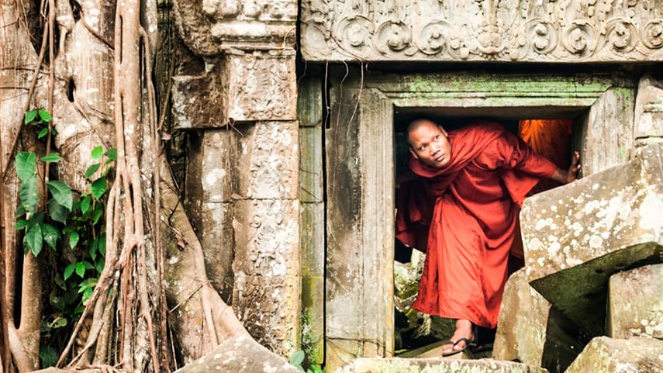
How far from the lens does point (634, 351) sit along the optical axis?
10.4ft

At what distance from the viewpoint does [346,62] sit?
5119 mm

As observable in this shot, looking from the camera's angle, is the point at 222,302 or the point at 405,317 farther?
the point at 405,317

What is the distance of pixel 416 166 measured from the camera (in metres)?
6.14

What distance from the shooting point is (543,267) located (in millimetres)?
3765

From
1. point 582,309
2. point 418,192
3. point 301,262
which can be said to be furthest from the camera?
point 418,192

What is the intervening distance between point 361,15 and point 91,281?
6.71ft

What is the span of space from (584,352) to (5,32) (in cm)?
326

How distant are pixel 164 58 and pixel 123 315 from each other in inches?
65.6

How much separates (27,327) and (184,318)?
0.77m

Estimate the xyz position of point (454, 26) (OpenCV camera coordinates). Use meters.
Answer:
(0.68, -0.88, 5.11)

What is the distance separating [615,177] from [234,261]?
2022 millimetres

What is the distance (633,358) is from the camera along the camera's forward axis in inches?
123

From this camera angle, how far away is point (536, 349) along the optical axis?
174 inches

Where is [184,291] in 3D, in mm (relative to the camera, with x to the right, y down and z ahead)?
(-755, 543, 4680)

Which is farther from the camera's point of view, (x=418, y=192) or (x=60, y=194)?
(x=418, y=192)

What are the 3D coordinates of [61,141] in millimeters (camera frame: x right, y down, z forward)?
(-1381, -231, 4633)

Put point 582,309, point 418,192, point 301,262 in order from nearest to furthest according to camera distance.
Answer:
point 582,309 → point 301,262 → point 418,192

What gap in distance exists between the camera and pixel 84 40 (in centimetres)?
466

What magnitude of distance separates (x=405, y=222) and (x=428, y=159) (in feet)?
2.89

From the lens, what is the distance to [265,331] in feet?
15.6

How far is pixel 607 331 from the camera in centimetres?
379
